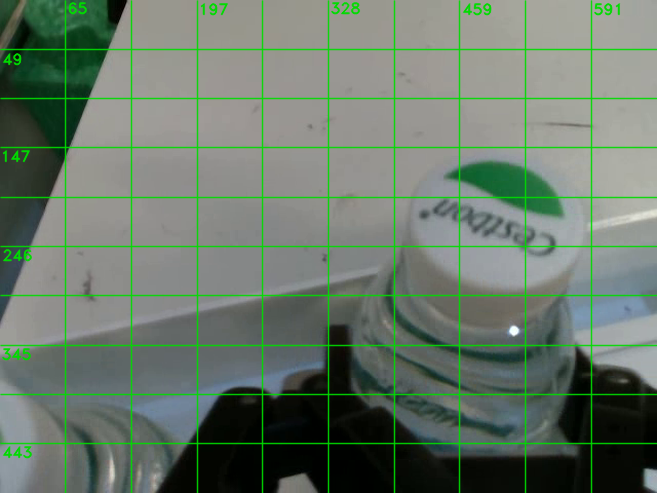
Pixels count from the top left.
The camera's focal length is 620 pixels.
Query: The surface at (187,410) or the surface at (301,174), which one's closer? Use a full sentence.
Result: For the surface at (301,174) versus the surface at (187,410), closer to the camera is the surface at (187,410).
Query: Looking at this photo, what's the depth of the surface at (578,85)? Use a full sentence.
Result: Looking through the camera, the surface at (578,85) is about 39.4 cm away.
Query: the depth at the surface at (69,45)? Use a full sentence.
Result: In this image, the depth of the surface at (69,45) is roughly 53.0 cm.
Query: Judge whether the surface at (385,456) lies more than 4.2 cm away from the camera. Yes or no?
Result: Yes
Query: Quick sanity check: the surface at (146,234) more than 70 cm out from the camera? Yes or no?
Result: No
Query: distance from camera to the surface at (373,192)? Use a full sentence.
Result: The image puts the surface at (373,192) at a depth of 35.4 cm.
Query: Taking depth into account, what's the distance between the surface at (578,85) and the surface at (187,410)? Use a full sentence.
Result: A straight line from the surface at (578,85) to the surface at (187,410) would be 30.3 cm long.
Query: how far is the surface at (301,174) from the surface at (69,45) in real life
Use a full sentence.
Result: The real-world distance between the surface at (69,45) and the surface at (301,174) is approximately 29.2 cm.
